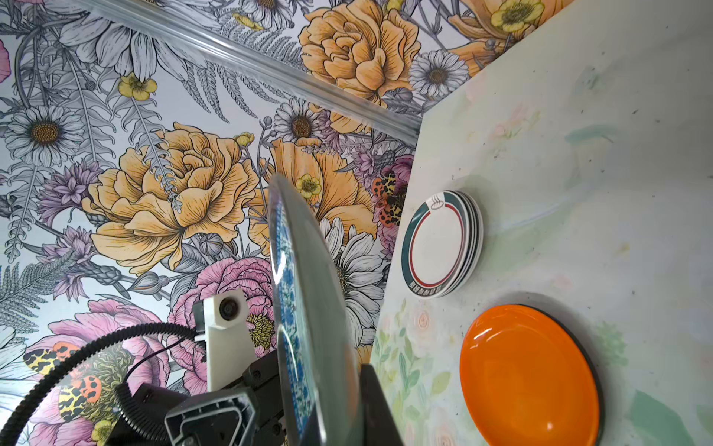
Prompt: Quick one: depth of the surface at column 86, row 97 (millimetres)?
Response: around 519 mm

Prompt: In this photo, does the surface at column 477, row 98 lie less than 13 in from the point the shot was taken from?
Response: no

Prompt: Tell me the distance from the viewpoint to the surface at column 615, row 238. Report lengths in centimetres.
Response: around 24 cm

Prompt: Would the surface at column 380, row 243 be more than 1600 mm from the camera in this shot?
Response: no

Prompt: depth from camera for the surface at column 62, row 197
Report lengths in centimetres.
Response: around 51 cm

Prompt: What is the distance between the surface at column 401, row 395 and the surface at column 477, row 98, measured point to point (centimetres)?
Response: around 55 cm

